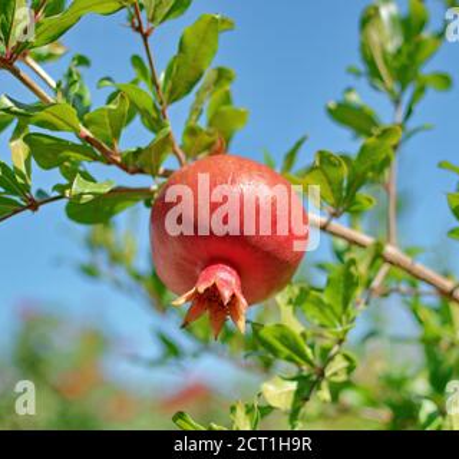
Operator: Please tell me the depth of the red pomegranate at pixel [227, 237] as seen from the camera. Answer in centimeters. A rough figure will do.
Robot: 48 cm
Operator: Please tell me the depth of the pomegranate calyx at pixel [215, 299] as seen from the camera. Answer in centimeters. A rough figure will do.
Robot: 50 cm
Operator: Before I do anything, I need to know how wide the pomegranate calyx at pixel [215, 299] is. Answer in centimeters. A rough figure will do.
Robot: 3 cm
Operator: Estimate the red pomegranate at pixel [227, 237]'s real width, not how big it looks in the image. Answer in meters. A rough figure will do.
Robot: 0.08 m
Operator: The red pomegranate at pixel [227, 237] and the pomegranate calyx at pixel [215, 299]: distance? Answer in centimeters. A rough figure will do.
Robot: 4 cm
